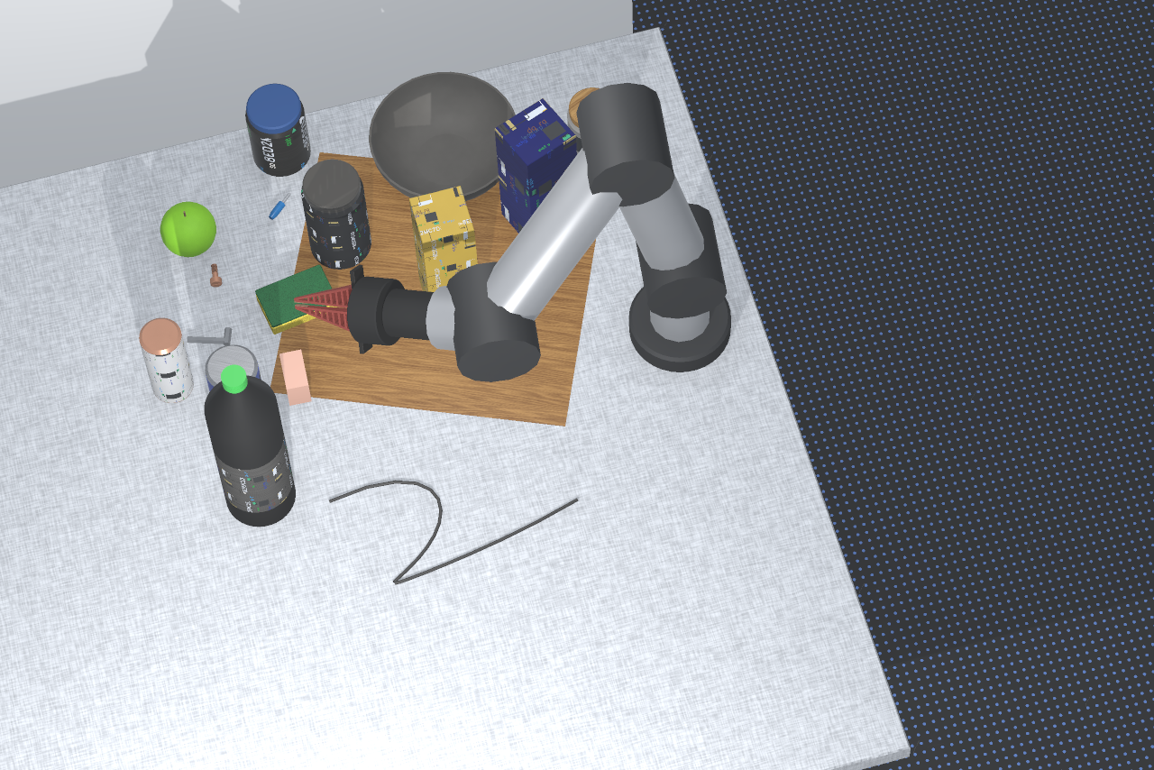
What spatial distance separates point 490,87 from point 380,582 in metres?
0.70

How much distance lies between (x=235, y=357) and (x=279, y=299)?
17.3 cm

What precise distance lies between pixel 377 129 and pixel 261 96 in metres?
0.16

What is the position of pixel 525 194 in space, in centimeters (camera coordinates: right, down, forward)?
(-6.6, -24.2, 450.6)

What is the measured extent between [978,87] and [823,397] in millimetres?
633

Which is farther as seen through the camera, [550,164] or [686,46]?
[686,46]

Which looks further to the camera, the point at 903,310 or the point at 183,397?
the point at 903,310

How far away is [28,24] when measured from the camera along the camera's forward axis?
4693mm

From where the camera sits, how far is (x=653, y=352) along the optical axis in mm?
4499

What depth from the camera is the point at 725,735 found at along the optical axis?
428.2cm

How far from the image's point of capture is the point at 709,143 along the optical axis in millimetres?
5767

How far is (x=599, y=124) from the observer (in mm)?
4116

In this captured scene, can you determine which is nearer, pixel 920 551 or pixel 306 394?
pixel 306 394

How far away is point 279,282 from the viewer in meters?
4.57

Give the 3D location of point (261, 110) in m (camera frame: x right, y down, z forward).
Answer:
(-0.406, -0.354, 4.588)

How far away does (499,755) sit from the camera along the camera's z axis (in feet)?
14.03

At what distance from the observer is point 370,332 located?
14.002 ft
